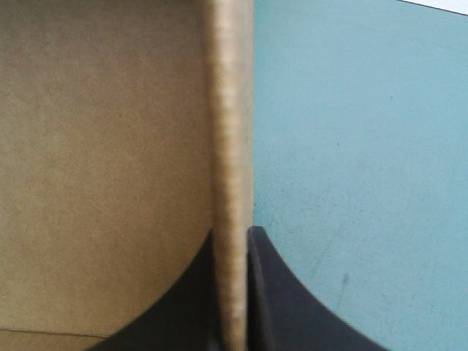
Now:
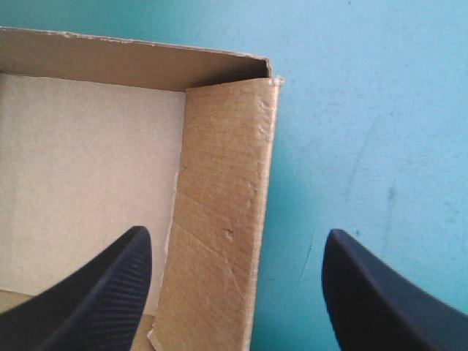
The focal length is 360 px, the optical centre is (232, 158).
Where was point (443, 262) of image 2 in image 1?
[374, 339]
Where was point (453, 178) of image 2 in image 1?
[389, 277]
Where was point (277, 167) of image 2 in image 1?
[269, 239]
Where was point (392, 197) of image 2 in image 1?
[345, 281]
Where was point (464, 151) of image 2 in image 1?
[399, 260]
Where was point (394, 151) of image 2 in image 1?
[351, 248]
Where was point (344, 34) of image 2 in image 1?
[331, 162]
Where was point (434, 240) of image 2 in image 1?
[370, 321]
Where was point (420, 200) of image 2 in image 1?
[364, 288]
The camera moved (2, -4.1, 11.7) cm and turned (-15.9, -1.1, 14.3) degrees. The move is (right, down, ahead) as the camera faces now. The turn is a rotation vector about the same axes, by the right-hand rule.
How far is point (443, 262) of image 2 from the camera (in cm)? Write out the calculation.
Match in image 1: (374, 339)
Lens distortion: small
Corrected for the turn = (374, 339) rotated by (15.9, 1.1, -14.3) degrees = (396, 191)
Parallax in y = 191 − 262 = -71 px
Pixels from centre = 191 − 158 = 33 px
Depth = (focal length × move down − pixels from centre × move ahead) / parallax = (360 × (-4.1) − 33 × 11.7) / (-71) = (-1476 − 386.1) / (-71) = -1862.1 / (-71) = 26.2 cm
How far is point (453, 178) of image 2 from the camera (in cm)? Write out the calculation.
Match in image 1: (389, 277)
Lens distortion: small
Corrected for the turn = (389, 277) rotated by (15.9, 1.1, -14.3) degrees = (403, 133)
Parallax in x = 403 − 453 = -50 px
Pixels from centre = 403 − 232 = 171 px
Depth = (focal length × move right − pixels from centre × move ahead) / parallax = (360 × 2 − 171 × 11.7) / (-50) = (720 − 2000.7) / (-50) = -1280.7 / (-50) = 25.6 cm
